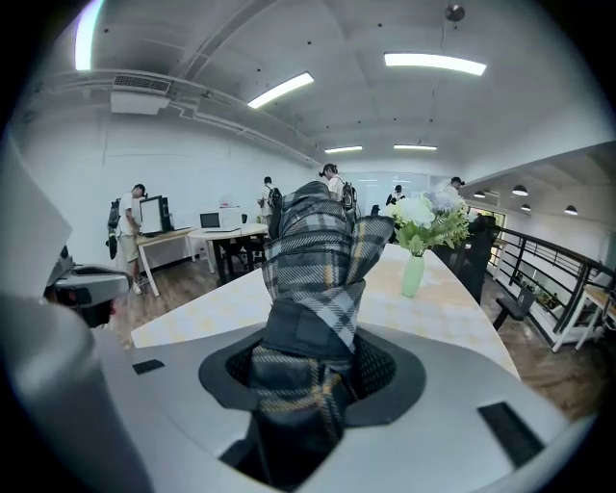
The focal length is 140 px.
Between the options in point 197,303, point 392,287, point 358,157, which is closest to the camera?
point 197,303

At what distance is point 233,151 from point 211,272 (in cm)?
315.3

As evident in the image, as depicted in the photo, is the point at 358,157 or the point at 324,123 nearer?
the point at 324,123

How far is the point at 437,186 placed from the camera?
4216mm

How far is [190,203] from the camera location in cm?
264.0

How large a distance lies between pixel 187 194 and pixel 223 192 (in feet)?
3.052

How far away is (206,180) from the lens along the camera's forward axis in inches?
111.68

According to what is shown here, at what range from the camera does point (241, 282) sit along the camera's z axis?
0.512m

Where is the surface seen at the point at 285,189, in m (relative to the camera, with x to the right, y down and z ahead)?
(-0.934, -2.282, 5.288)

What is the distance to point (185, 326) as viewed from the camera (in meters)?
0.289

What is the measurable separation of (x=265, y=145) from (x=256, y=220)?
2447mm

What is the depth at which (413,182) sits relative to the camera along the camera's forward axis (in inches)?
183.39

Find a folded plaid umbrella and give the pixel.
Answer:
(313, 280)

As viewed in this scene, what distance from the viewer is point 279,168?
15.726 ft

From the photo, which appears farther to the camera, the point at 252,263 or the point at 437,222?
the point at 252,263

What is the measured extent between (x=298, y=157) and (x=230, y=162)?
2.916m

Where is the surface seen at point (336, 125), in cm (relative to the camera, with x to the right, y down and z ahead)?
(97.3, -453.3, 437.6)

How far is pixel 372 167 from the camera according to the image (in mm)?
5334
